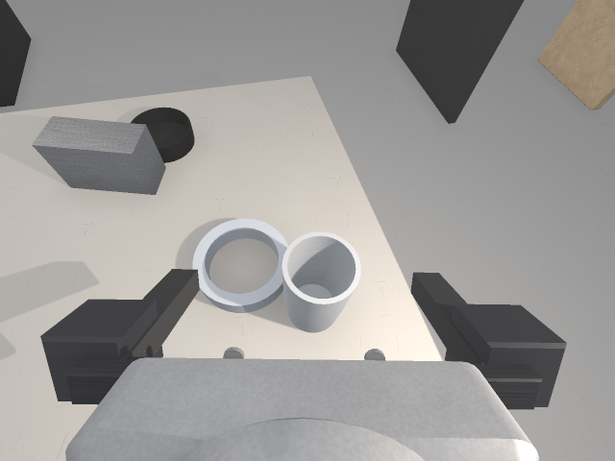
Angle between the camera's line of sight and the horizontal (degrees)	59 deg
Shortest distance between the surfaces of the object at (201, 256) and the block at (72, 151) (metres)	0.10 m
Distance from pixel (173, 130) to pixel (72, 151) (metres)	0.14 m
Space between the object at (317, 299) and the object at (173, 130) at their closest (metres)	0.23 m
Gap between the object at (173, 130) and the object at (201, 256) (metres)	0.14 m
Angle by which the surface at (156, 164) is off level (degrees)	90 deg
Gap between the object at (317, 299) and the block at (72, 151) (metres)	0.21 m
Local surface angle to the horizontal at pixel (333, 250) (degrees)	89 deg
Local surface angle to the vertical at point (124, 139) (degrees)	90 deg
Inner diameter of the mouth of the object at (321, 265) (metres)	0.05 m
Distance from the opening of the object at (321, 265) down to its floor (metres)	0.10 m
